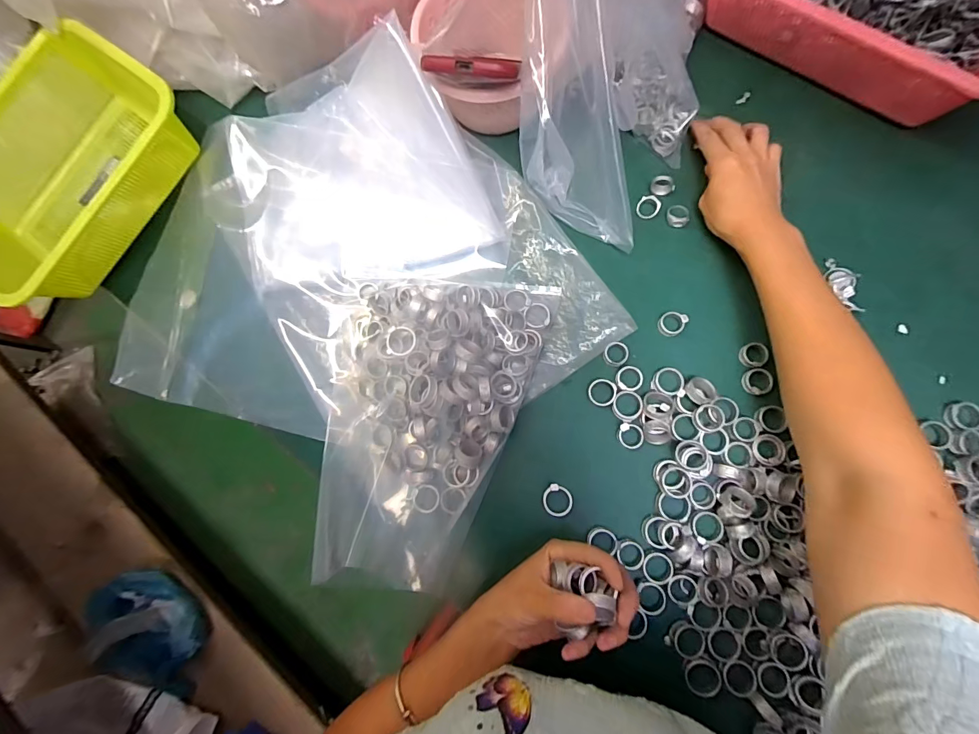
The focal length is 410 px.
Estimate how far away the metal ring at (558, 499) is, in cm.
37.4
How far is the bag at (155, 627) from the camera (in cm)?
84.7
